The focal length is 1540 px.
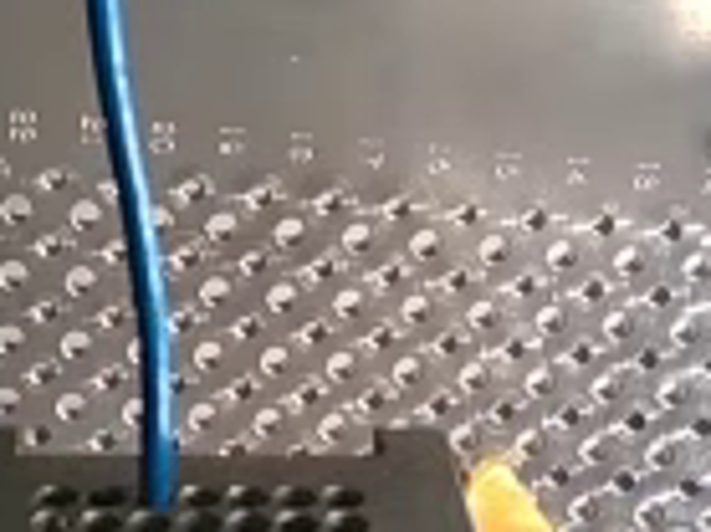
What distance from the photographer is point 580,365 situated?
472mm

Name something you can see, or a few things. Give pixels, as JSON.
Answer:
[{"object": "blue cable", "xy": [115, 58]}]

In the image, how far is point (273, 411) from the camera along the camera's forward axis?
0.465 meters

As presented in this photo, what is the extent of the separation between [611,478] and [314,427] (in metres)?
0.093

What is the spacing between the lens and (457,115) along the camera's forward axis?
44.5cm

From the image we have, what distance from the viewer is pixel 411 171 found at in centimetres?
44.8

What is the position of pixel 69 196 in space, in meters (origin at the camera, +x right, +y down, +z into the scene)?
(-0.082, -0.020, 0.438)

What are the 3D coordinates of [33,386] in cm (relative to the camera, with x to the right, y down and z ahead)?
(-9.6, 3.6, 45.3)

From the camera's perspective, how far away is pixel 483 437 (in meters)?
0.475

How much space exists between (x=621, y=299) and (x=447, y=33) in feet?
0.314

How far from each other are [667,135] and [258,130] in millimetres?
117

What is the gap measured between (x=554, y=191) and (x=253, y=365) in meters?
0.101

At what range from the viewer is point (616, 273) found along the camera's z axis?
0.464 metres

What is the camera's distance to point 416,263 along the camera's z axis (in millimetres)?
456

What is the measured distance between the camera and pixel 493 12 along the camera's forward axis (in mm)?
438
